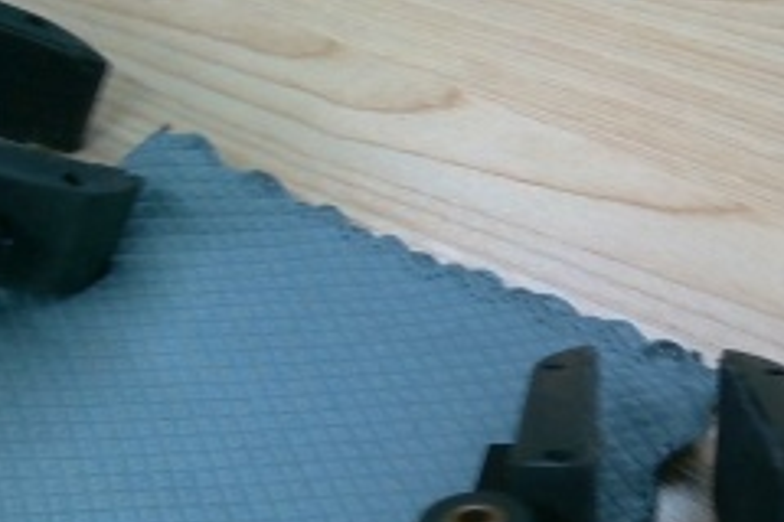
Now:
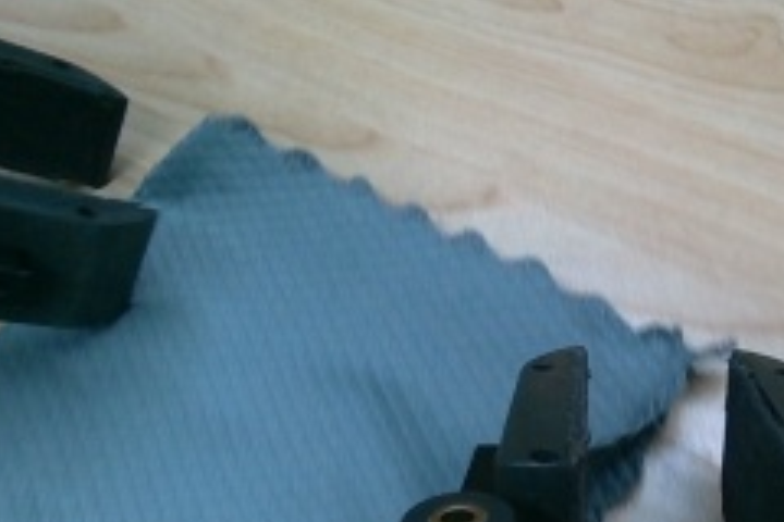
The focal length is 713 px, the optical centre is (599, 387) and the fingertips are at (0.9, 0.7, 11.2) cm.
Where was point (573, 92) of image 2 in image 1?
[531, 4]
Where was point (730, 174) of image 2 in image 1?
[685, 74]
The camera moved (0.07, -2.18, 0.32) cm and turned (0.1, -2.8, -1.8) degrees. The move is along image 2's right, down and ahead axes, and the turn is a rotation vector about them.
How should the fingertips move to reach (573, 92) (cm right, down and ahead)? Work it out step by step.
In image 1: (531, 4)
Lens distortion: small
Without the rotation = (531, 4) rotated by (-0.1, 2.8, 1.8) degrees = (578, 5)
Parallax in y = 5 - 92 = -87 px
Pixels from centre = 5 - 387 = -382 px
Depth = (focal length * move down - pixels from centre * move ahead) / parallax = (713 * (-2.18) - (-382) * 0.32) / (-87) = (-1554.34 - (-122.24)) / (-87) = -1432.1 / (-87) = 16.5 cm
Right of the camera = (x - centre x) * depth / focal length = (573 - 599) * 16.5 / 713 = -0.6 cm
Down from the camera = (y - centre y) * depth / focal length = (92 - 387) * 16.5 / 713 = -6.8 cm
From the fingertips = (right, down, depth) - fingertips = (-0.6, -6.8, 16.5) - (0.9, 0.7, 11.2) = (-1.5, -7.5, 5.3) cm
Would closing now pinch that exact spot? no
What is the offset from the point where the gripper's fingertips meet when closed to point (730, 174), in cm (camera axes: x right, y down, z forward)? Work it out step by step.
In image 1: (685, 74)
Lens distortion: small
Without the rotation = (685, 74) rotated by (-0.1, 2.8, 1.8) degrees = (730, 77)
Parallax in y = 77 - 174 = -97 px
Pixels from centre = 77 - 387 = -310 px
Depth = (focal length * move down - pixels from centre * move ahead) / parallax = (713 * (-2.18) - (-310) * 0.32) / (-97) = (-1554.34 - (-99.2)) / (-97) = -1455.14 / (-97) = 15.0 cm
Right of the camera = (x - centre x) * depth / focal length = (730 - 599) * 15.0 / 713 = 2.8 cm
Down from the camera = (y - centre y) * depth / focal length = (174 - 387) * 15.0 / 713 = -4.5 cm
From the fingertips = (right, down, depth) - fingertips = (2.8, -4.5, 15.0) - (0.9, 0.7, 11.2) = (1.9, -5.2, 3.8) cm
Would closing now pinch that exact spot? no
